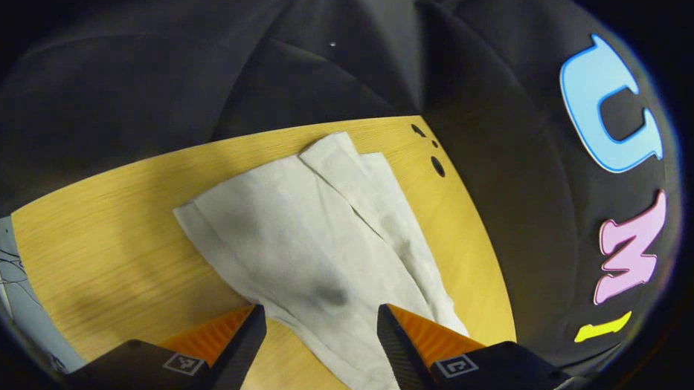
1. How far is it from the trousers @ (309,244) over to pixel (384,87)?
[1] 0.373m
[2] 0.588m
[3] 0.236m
2
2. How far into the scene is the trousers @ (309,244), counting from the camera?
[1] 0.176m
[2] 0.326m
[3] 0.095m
1
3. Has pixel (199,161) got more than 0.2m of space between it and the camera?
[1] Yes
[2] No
2
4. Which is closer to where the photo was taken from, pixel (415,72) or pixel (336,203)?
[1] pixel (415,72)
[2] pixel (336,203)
2
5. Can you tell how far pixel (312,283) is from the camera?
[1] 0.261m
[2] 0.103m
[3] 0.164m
3
